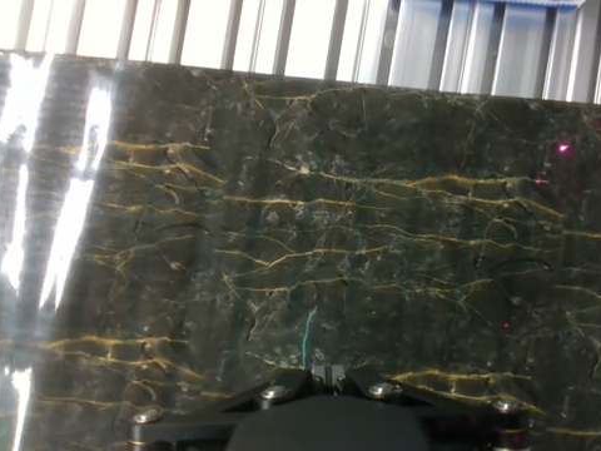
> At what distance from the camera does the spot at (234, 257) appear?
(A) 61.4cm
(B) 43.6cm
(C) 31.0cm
B
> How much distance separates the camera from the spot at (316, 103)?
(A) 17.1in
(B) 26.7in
A
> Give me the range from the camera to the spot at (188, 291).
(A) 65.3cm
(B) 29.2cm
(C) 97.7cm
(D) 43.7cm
D
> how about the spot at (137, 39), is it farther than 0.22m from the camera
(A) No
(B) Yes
B
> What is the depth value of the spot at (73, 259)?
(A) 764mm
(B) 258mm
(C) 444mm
C
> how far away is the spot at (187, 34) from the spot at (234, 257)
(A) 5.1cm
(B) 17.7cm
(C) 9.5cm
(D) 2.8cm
B
